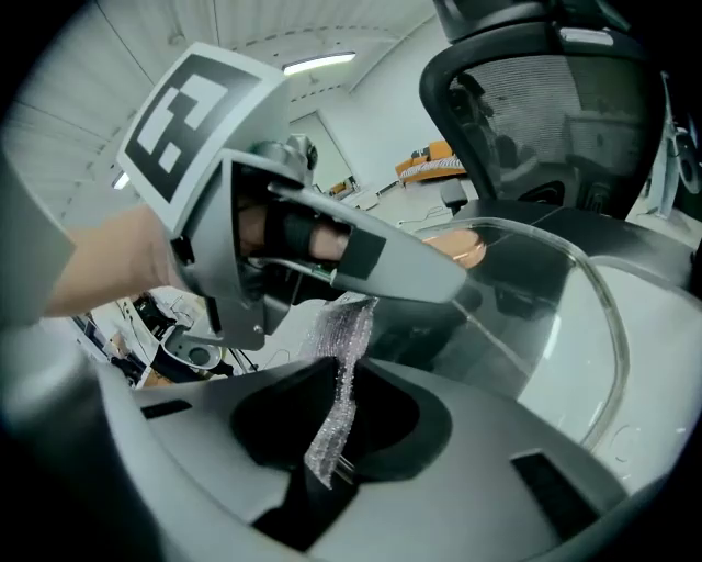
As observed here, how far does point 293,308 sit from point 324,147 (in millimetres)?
3730

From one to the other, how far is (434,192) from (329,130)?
2840 mm

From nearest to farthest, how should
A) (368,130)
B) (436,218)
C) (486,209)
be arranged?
(486,209)
(436,218)
(368,130)

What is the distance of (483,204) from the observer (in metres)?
0.233

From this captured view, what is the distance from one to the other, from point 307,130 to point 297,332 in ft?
13.854

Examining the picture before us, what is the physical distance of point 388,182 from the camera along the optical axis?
3.999 m

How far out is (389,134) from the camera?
305.1 cm

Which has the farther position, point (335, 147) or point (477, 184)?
point (335, 147)

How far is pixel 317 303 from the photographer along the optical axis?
5.712ft

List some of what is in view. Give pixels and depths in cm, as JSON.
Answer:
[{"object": "silvery scouring cloth", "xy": [342, 378], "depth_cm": 7.9}]

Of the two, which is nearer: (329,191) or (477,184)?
(477,184)

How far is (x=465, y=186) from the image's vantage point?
6.627 ft

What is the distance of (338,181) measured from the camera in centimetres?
379.2

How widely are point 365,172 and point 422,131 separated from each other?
1.670 metres

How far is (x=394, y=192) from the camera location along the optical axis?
349.1 cm

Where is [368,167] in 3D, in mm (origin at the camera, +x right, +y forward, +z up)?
(471, 3704, 2780)

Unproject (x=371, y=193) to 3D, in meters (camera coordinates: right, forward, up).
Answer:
(0.490, 3.438, 1.871)

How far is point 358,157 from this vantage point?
11.590 ft
